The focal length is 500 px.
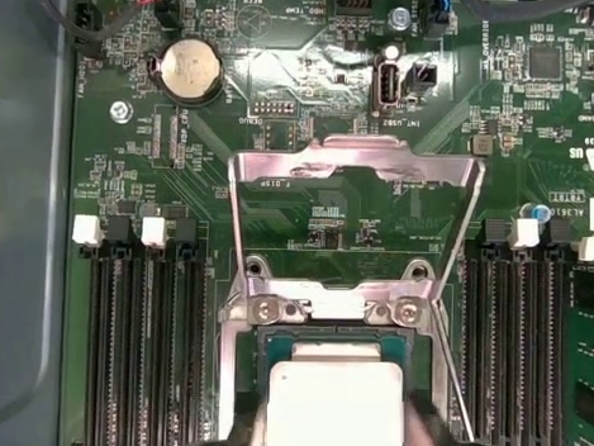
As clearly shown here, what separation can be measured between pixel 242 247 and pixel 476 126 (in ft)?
0.296

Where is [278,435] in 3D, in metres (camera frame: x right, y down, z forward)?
(-0.006, 0.066, 0.158)

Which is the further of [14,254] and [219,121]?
[219,121]

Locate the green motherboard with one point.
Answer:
(321, 147)

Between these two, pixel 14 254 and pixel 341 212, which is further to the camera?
pixel 341 212

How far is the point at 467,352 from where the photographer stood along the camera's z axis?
0.168 m

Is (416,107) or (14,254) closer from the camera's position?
(14,254)

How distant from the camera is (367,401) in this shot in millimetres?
155

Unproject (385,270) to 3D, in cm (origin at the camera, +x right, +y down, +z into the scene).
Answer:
(3.0, 1.6, 17.0)

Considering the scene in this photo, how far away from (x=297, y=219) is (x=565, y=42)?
11.3 centimetres

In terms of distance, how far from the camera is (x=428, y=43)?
0.172m

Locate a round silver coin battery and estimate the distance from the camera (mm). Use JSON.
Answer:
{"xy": [189, 66], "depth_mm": 165}

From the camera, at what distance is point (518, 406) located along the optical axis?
167mm

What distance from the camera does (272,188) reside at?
0.170 m

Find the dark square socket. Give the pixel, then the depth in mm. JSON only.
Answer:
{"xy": [283, 341], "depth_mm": 164}

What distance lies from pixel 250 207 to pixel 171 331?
0.048 m

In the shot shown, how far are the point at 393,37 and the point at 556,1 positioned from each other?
55mm

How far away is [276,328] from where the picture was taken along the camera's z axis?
0.165m

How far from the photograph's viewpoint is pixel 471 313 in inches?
6.61

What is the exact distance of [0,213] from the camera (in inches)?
5.33
